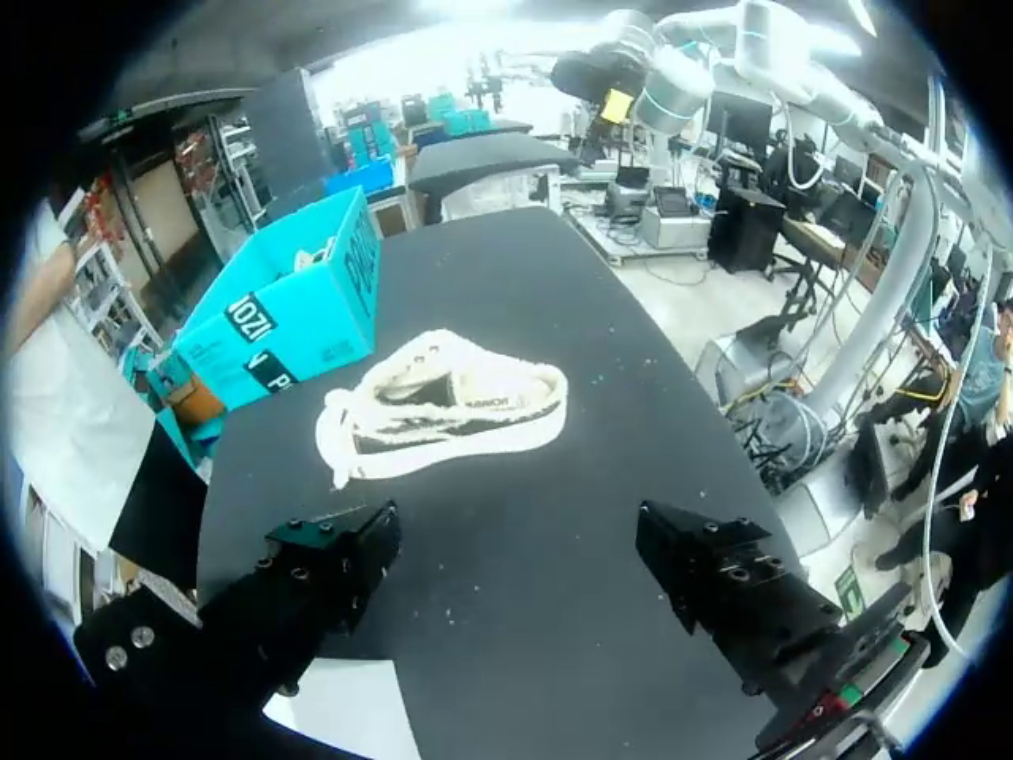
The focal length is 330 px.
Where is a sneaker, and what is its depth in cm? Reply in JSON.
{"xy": [420, 407], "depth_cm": 24.4}
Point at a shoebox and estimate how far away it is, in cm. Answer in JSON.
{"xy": [287, 315], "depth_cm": 32.7}
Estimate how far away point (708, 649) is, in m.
0.184
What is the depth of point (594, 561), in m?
0.252
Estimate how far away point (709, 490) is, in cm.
27.9
